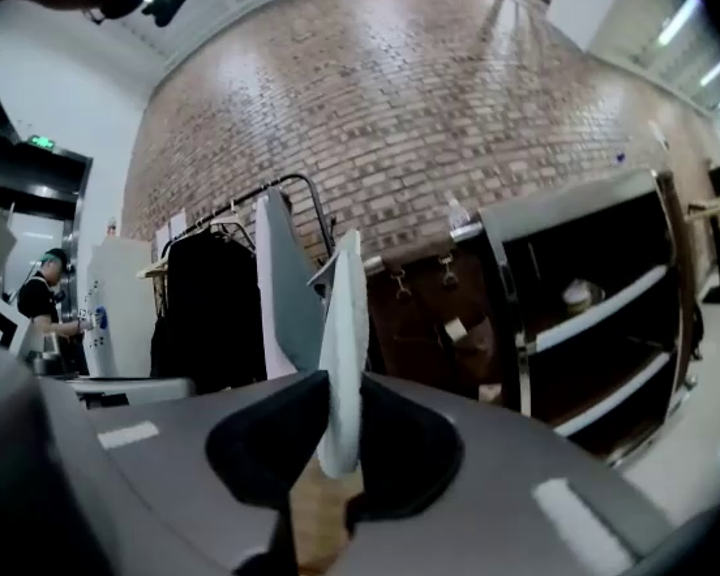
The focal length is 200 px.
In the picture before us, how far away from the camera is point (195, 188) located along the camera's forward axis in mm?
1029

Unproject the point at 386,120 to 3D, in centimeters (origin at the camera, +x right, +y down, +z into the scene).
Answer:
(15.6, -85.7, 81.6)

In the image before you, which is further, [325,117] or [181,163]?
[181,163]

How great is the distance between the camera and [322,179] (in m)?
0.882

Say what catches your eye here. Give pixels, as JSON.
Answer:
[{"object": "slipper", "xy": [343, 331]}]

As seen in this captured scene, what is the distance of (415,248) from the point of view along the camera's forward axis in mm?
396

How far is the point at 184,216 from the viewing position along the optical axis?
1.045 meters

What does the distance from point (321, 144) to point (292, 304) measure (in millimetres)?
919

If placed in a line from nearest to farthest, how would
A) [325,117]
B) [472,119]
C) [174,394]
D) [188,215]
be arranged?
[174,394]
[472,119]
[325,117]
[188,215]

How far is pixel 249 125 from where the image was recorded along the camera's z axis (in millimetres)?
947

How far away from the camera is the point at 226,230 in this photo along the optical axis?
736 mm

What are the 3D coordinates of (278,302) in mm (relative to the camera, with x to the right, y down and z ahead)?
(-186, 36, 430)

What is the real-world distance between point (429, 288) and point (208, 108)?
2.232 meters

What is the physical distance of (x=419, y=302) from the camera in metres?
0.425

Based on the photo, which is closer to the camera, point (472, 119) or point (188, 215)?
point (472, 119)

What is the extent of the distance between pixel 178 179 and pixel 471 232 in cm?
197.7

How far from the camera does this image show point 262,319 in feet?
1.498

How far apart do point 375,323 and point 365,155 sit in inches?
32.19
